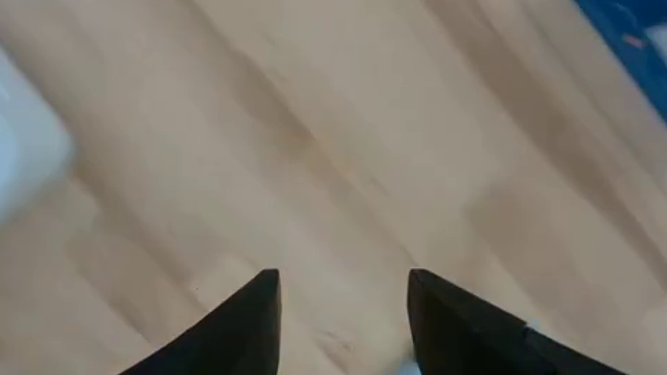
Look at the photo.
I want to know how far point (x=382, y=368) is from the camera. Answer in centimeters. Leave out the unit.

33.5

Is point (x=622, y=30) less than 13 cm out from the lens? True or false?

False.

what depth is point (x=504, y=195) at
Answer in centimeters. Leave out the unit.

32.9

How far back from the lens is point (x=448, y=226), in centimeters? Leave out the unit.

32.7

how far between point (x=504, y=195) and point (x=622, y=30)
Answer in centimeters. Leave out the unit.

12.6

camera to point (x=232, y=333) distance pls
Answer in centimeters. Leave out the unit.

6.9

